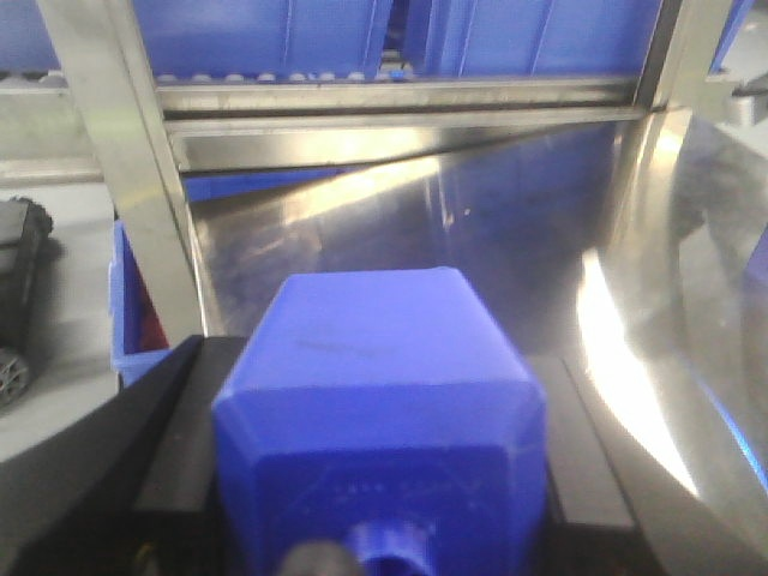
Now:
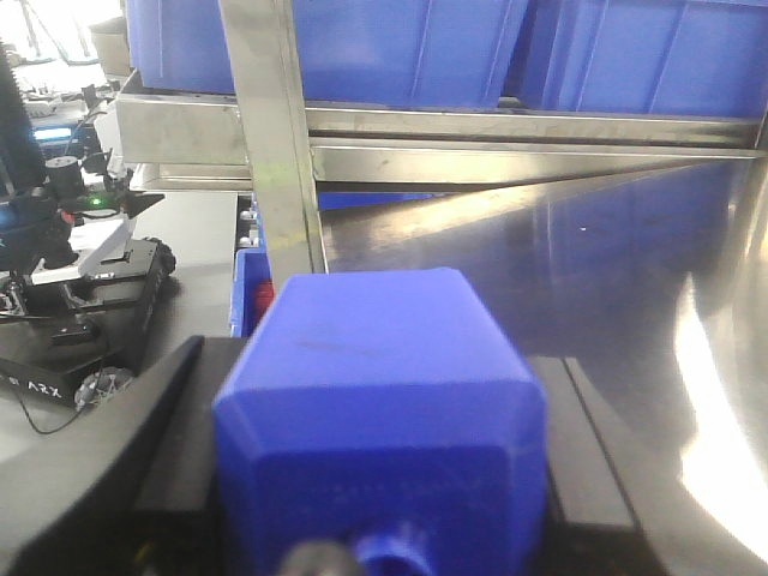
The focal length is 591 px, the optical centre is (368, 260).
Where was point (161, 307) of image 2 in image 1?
[41, 275]
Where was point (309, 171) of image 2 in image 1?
[169, 161]
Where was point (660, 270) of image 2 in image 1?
[540, 257]
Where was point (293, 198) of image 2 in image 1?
[155, 192]
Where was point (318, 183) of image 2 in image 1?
[182, 172]
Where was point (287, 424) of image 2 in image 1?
moved
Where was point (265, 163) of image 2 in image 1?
[116, 158]
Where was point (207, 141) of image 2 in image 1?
[43, 131]
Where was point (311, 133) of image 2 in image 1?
[169, 117]
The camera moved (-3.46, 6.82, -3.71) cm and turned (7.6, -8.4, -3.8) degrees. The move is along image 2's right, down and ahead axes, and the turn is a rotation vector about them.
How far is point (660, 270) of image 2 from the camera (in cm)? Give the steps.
Same point in image 1: (540, 257)
Lens distortion: small
With the camera's turn undone = (540, 257) rotated by (-7.6, 8.4, 3.8) degrees = (638, 353)
Shift in y = 353 - 270 = 83 px
Pixels from centre = 353 - 260 = 93 px
Depth = (focal length · move down - pixels from centre · move ahead) / shift = (591 · 6.82 - 93 · (-3.71)) / 83 = (4030.62 - (-345.03)) / 83 = 4375.65 / 83 = 52.7 cm
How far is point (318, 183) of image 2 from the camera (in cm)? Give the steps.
Same point in image 1: (182, 172)
Lens distortion: small
With the camera's turn undone = (182, 172) rotated by (-7.6, 8.4, 3.8) degrees = (279, 244)
Shift in y = 244 - 183 = 61 px
Pixels from centre = 244 - 260 = -16 px
Depth = (focal length · move down - pixels from centre · move ahead) / shift = (591 · 6.82 - (-16) · (-3.71)) / 61 = (4030.62 - 59.36) / 61 = 3971.26 / 61 = 65.1 cm
